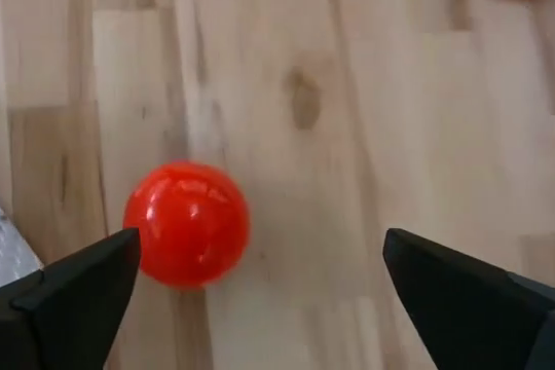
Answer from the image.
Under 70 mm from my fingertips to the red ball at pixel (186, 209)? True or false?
True.
